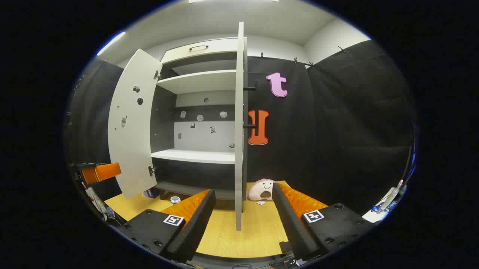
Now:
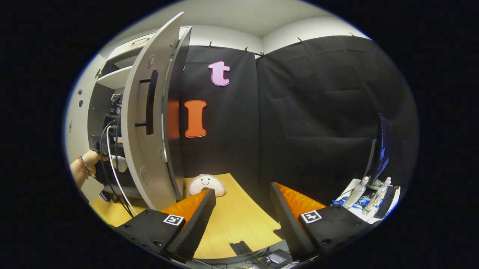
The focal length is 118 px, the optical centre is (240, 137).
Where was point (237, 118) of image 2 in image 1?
[297, 128]
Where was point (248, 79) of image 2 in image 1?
[304, 90]
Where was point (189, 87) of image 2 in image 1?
[251, 98]
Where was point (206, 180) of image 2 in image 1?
[267, 184]
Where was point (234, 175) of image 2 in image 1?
[291, 181]
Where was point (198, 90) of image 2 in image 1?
[260, 100]
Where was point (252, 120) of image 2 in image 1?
[310, 130]
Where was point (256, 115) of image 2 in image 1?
[314, 126]
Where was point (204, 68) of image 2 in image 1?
[262, 79]
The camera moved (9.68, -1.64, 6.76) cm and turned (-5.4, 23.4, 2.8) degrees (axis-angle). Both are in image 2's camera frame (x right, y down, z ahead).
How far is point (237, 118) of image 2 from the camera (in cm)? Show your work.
Same point in image 1: (297, 128)
Lens distortion: too large to triangulate
Depth by eye: about 96.4 cm
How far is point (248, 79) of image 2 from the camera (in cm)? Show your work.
Same point in image 1: (304, 90)
Lens distortion: too large to triangulate
Depth by eye: about 95.4 cm
